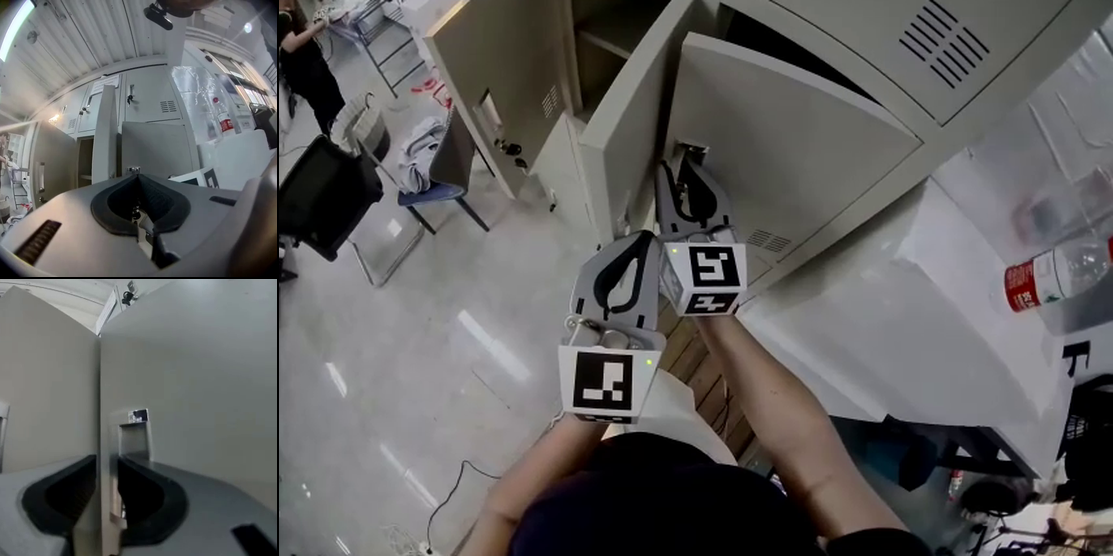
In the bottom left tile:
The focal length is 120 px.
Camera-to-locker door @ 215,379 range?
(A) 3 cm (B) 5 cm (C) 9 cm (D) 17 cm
(C) 9 cm
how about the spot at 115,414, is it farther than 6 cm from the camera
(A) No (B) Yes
(B) Yes
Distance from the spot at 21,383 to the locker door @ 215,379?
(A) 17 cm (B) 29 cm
(A) 17 cm
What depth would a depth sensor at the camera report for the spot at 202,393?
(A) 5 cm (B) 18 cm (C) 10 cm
(C) 10 cm
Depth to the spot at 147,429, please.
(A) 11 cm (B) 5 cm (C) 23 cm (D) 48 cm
(A) 11 cm
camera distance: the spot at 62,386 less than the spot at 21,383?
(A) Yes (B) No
(B) No
